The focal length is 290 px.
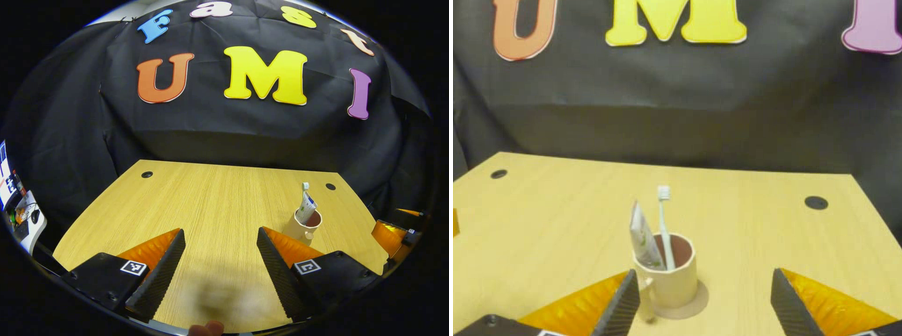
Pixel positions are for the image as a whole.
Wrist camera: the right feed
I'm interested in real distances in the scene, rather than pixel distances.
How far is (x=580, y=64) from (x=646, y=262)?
2.031 ft

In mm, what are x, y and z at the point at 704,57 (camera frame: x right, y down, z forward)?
(60, -297, 619)

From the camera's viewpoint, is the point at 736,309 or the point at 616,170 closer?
the point at 736,309

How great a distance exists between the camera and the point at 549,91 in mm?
730

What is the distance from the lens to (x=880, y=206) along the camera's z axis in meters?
0.637

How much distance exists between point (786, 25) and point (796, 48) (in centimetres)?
6.4

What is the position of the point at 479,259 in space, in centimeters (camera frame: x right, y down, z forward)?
(-36.9, 19.4, 40.0)

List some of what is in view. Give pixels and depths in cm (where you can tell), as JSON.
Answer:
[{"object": "wooden desktop", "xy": [566, 224], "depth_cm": 52.1}, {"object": "toothpaste tube", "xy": [643, 241], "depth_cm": 30.1}, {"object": "round brown coaster", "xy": [694, 308], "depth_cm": 33.9}, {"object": "toothbrush", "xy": [663, 215]}, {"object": "beige cup", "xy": [672, 278], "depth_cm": 30.8}]

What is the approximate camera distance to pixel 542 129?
0.787 meters

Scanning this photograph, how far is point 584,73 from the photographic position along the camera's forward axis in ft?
2.285

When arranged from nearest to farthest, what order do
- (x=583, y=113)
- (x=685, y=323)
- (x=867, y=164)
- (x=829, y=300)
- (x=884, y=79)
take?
(x=829, y=300), (x=685, y=323), (x=884, y=79), (x=867, y=164), (x=583, y=113)

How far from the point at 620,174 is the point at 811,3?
659 mm

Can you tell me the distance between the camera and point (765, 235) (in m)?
0.481

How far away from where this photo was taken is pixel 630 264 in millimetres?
424

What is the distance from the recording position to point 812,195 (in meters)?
0.595

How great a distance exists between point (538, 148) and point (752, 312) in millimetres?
793

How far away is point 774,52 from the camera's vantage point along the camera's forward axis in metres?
0.556

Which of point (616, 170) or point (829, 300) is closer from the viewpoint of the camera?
point (829, 300)
